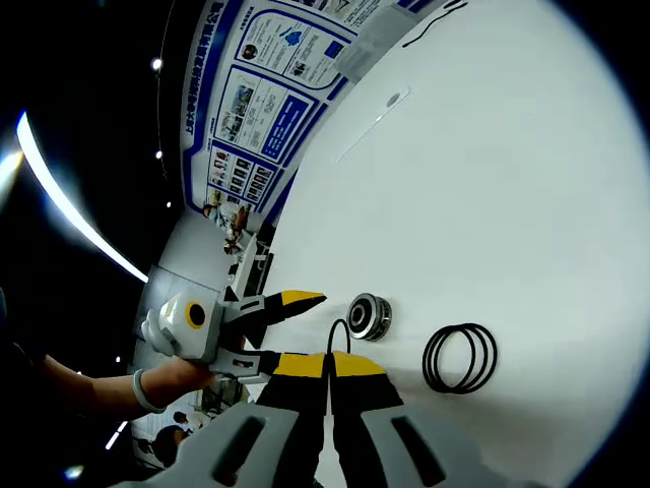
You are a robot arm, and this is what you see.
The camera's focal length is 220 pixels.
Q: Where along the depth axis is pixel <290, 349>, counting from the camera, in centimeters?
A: ~32.1cm
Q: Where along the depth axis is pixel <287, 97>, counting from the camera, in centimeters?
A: ~177.0cm
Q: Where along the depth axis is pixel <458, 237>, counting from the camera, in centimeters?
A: ~13.9cm
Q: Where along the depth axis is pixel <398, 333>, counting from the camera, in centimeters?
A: ~15.6cm
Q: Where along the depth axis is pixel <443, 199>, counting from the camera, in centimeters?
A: ~16.4cm
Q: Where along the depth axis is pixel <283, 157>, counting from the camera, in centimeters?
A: ~253.4cm
